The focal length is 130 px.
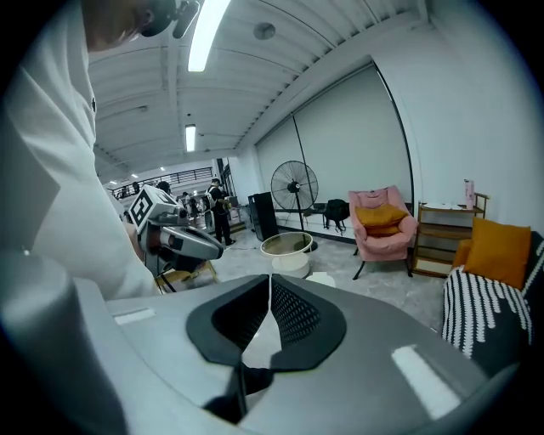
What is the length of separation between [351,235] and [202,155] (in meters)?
4.363

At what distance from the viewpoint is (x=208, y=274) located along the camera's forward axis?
1784 millimetres

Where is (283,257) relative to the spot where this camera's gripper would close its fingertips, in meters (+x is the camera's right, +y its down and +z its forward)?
(0.118, 0.360, 1.103)

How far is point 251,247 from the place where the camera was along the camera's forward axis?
2.564m

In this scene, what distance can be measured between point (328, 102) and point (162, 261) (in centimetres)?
260.2

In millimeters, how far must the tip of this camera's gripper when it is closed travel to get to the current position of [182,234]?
151

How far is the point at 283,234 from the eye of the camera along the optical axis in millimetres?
1753

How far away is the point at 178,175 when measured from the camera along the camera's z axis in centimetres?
471.9

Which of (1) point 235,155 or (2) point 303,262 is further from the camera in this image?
(1) point 235,155

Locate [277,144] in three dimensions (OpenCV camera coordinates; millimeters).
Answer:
(133, -1689, 2857)

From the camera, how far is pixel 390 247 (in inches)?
34.97

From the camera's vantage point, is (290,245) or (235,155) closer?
(290,245)

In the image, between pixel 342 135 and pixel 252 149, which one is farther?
pixel 252 149

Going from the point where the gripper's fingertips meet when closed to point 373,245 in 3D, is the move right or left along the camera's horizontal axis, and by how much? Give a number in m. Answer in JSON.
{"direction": "right", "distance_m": 0.915}

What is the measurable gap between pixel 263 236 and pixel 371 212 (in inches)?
79.78

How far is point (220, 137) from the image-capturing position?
307.9 cm

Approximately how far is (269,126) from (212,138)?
1.580m

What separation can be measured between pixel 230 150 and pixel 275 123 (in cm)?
213.1

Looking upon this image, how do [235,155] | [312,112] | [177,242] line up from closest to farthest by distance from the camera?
[177,242] → [312,112] → [235,155]

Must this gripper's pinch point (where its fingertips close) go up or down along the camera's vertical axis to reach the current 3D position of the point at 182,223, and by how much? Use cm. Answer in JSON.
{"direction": "up", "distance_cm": 3.7}

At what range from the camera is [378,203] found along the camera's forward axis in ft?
4.172

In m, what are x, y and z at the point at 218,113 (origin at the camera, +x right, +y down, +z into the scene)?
(-1.065, -2.049, 2.080)

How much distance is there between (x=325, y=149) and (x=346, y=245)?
1.629 m

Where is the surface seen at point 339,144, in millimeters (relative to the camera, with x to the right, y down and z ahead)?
(1049, -1096, 1721)

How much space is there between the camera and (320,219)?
2.260 metres

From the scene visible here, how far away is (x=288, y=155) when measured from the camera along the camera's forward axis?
2.670 metres

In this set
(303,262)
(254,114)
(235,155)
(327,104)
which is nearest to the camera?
(303,262)
